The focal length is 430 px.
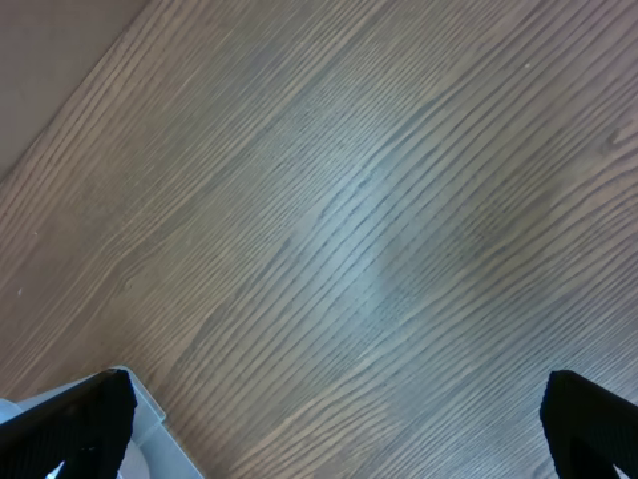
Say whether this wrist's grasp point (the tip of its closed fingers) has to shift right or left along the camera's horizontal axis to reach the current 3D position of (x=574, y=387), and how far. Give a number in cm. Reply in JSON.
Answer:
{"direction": "right", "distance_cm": 4.7}

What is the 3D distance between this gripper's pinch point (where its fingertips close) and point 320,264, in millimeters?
290

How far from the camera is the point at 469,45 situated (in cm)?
34.4

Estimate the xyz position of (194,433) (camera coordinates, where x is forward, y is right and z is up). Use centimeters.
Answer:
(42.5, -12.1, -18.9)

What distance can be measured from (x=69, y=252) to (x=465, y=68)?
0.41 meters

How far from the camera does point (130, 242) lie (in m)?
0.43

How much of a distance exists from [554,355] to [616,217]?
0.12 metres

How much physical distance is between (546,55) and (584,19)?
3.7 cm

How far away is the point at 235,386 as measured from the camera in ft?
1.35

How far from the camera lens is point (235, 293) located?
1.329ft

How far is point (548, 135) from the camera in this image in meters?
0.34

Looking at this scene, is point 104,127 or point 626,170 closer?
point 626,170

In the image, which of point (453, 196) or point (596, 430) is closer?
point (596, 430)

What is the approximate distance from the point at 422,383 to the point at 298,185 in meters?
0.20

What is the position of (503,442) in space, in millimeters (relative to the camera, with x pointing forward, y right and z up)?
(358, 156, -171)

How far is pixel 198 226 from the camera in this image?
40.9 centimetres

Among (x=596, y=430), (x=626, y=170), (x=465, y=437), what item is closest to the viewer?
(x=596, y=430)

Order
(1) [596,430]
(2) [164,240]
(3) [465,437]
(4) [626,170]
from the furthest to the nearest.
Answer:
(2) [164,240] > (3) [465,437] > (4) [626,170] > (1) [596,430]

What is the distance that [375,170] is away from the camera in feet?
1.21

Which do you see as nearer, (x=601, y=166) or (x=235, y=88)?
(x=601, y=166)

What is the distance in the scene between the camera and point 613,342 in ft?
1.09

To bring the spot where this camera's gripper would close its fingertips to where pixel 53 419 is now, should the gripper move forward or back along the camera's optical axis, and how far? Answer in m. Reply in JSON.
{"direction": "back", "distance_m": 0.023}

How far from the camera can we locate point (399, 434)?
37.8 cm

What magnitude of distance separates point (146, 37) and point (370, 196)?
26.0 cm

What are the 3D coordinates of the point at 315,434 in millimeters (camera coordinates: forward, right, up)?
(396, -3, -179)

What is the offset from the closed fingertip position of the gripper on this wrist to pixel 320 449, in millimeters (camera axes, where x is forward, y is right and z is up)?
(301, 0, -158)

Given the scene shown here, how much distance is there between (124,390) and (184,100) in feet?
1.18
